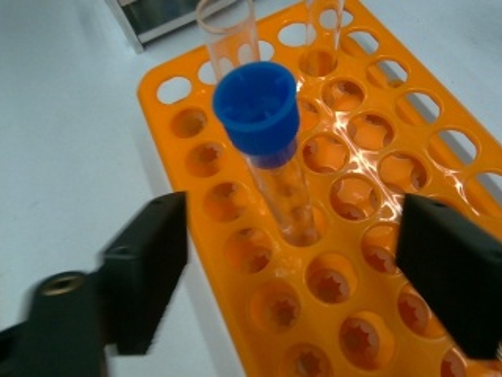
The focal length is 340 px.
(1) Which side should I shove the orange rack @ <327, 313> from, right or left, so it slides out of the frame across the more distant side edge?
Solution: right
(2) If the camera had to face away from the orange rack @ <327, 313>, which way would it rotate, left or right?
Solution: left
